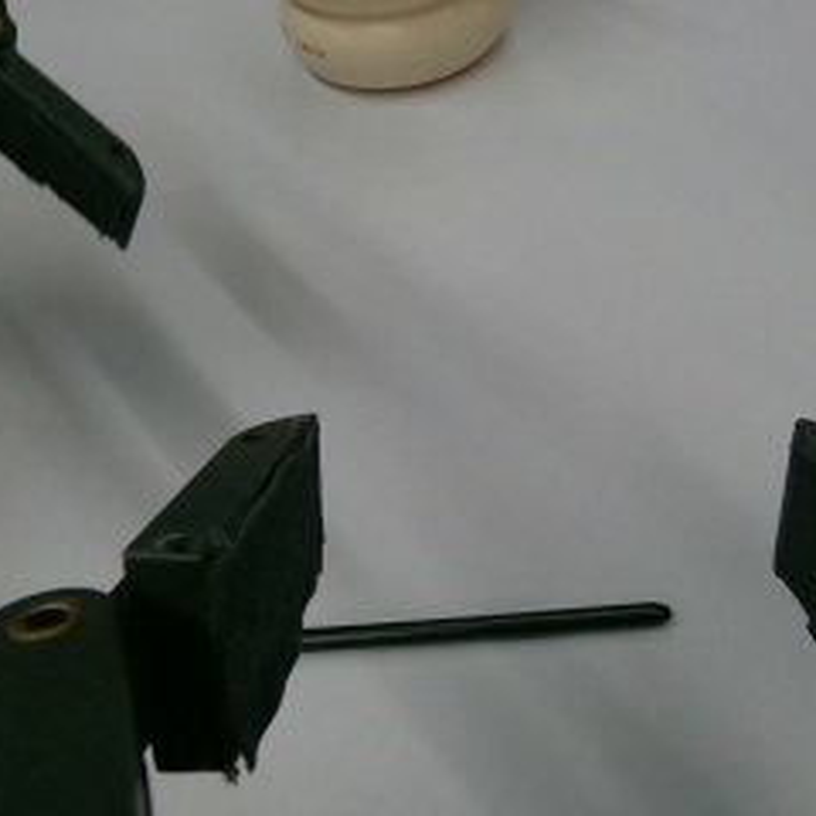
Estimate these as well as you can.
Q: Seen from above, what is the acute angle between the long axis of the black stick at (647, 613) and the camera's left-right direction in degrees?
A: 1
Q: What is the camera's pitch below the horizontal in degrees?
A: 53
